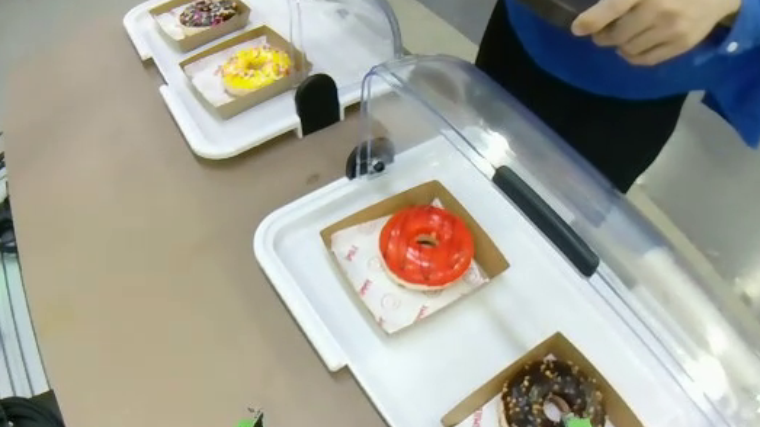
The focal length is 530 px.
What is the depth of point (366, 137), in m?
0.497
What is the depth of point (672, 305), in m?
0.315
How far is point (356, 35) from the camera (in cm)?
62.6
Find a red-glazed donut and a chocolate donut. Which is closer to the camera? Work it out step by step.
Red-glazed donut: at (425, 241), depth ≈ 51.8 cm
Chocolate donut: at (551, 382), depth ≈ 43.7 cm
Compare the depths: 43.7 < 51.8
Closer: chocolate donut
